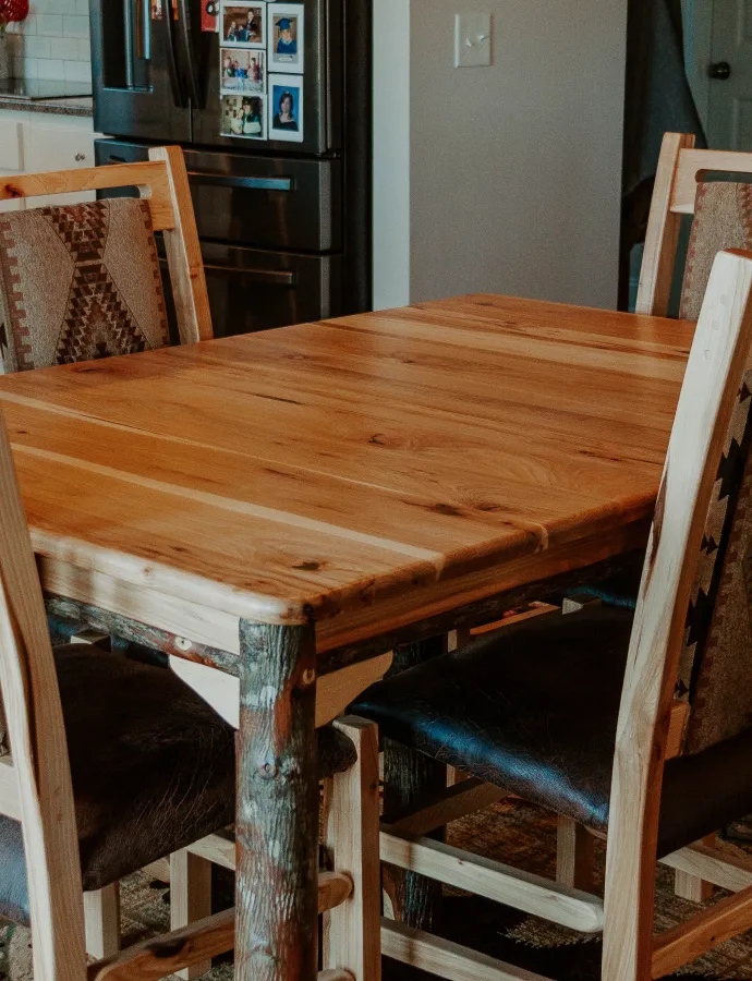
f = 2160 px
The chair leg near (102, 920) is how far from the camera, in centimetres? I'd estimate 337.7 centimetres.
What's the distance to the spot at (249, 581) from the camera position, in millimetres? Around 2872 millimetres.
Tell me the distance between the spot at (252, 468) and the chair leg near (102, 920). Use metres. Best guess: 0.773 metres.
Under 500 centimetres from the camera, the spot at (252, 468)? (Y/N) Y.
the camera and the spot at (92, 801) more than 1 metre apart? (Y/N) Y.
